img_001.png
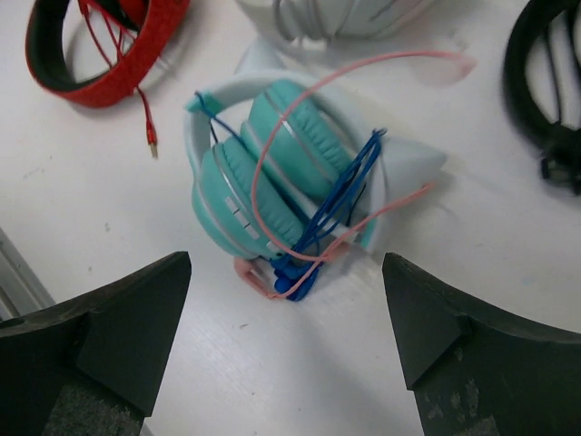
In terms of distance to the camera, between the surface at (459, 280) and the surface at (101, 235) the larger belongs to the surface at (101, 235).
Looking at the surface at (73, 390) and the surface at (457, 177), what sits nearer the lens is the surface at (73, 390).
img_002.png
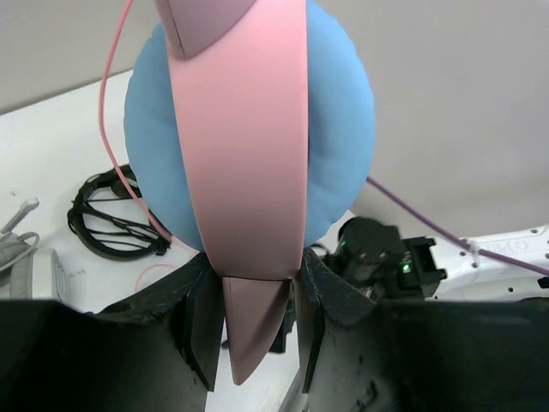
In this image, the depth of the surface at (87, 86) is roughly 0.710m.
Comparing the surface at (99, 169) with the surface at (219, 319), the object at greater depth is the surface at (99, 169).
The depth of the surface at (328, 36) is 0.087m.
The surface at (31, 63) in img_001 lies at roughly 0.359m from the camera.
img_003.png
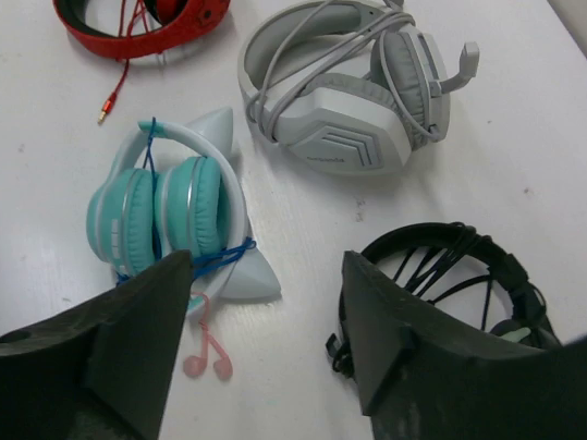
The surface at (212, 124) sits 0.364m from the camera.
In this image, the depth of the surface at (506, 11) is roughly 0.498m.
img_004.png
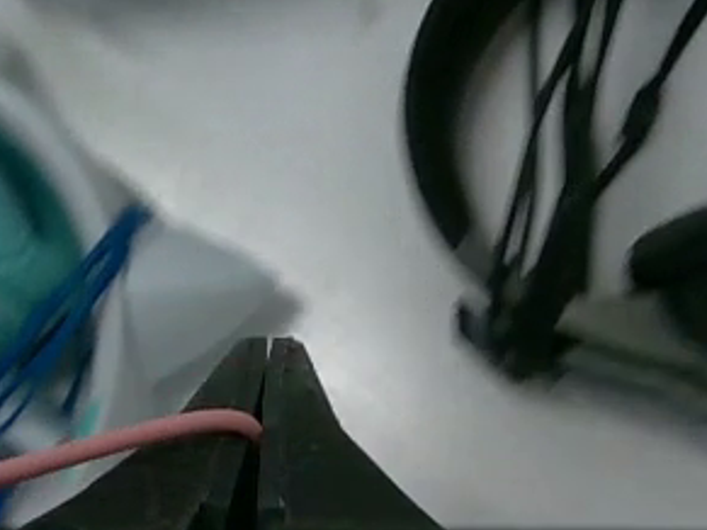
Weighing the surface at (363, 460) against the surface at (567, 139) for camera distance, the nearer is the surface at (363, 460).
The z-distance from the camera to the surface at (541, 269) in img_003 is 0.396m.
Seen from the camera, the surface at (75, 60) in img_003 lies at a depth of 0.449m.
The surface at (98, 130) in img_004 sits 0.336m from the camera.
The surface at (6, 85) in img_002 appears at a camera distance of 0.559m.
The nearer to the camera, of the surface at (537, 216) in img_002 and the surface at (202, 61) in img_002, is the surface at (202, 61) in img_002.
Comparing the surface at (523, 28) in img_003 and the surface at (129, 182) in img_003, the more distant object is the surface at (523, 28) in img_003.
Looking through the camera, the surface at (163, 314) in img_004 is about 0.277m away.
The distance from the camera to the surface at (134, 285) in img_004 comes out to 0.273m.
